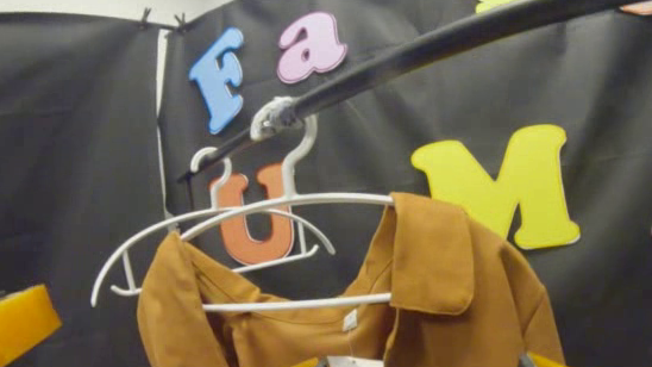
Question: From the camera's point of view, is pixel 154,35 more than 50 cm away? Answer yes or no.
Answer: yes

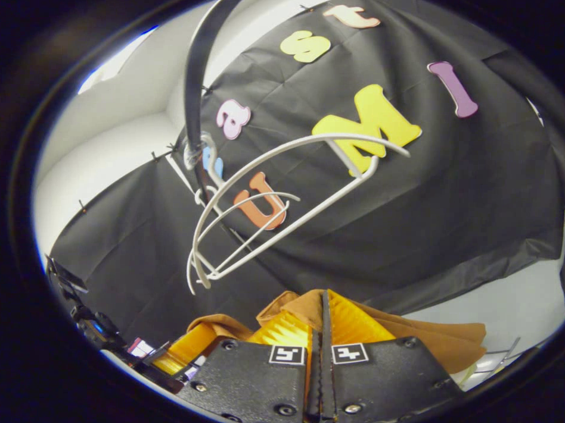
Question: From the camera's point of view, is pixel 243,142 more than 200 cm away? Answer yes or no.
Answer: no

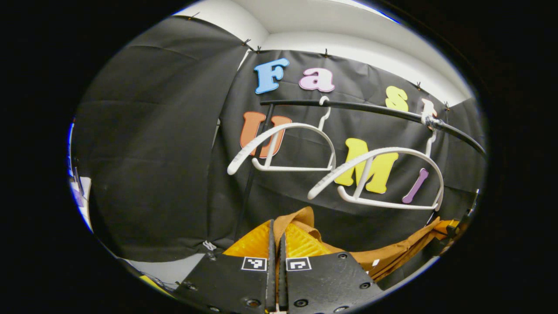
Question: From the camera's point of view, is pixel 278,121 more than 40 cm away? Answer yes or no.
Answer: yes

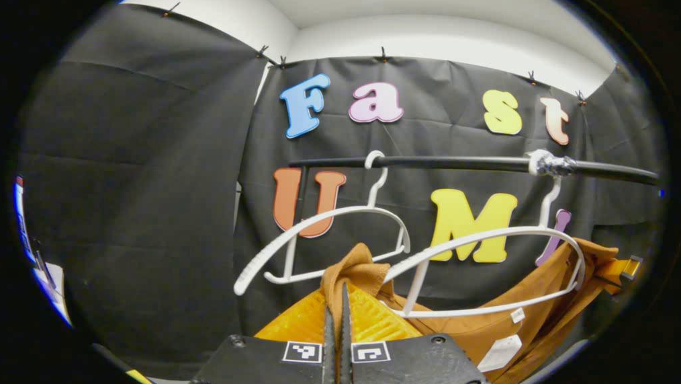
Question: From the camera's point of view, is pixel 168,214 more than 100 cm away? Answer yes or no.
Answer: no

